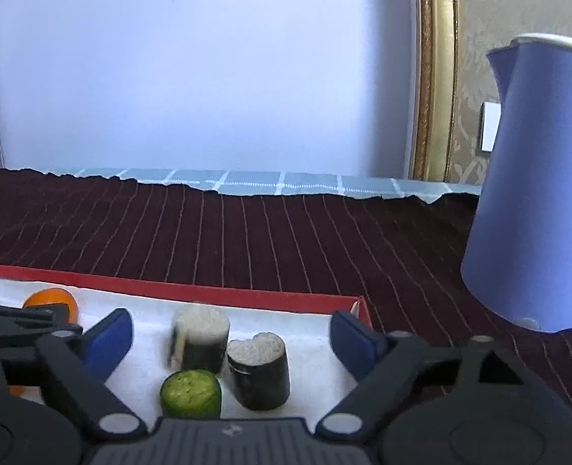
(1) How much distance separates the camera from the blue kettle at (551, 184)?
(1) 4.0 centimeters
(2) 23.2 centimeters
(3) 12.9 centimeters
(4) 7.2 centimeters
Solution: 2
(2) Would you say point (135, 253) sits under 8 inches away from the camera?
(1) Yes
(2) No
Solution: 2
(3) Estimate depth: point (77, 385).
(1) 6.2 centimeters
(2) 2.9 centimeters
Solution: 1
